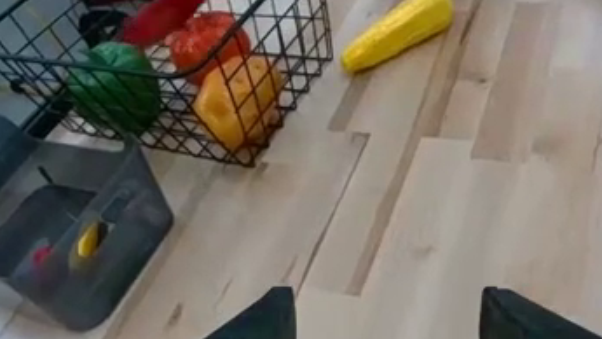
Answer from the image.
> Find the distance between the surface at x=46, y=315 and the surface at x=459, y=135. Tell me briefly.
About 33.8 cm, straight-line.
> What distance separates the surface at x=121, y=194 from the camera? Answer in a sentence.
The depth is 41.4 cm.
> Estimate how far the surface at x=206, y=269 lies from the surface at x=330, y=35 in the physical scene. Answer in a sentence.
I'd say 29.7 cm.
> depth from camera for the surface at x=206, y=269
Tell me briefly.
Approximately 42.7 cm.
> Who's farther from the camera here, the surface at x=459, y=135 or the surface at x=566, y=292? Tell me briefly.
The surface at x=459, y=135, by depth.
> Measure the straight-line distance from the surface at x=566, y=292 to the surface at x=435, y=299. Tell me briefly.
Straight line: 7.9 cm.
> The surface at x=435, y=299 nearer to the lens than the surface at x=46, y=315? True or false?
true
